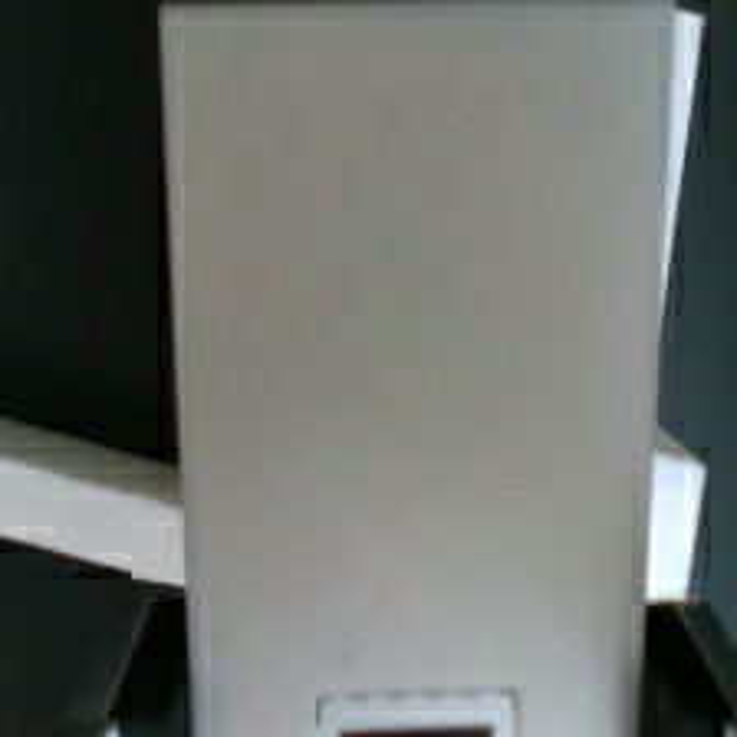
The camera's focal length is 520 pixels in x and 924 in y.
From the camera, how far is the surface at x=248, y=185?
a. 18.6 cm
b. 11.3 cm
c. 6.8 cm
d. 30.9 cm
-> c
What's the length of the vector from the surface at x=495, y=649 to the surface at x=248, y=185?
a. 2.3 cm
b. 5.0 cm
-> b
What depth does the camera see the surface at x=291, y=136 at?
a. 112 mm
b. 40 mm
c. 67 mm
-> c
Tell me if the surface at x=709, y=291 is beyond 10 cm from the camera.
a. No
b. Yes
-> b
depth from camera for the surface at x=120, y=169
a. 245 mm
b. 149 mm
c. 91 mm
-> a
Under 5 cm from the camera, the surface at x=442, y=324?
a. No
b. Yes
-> a
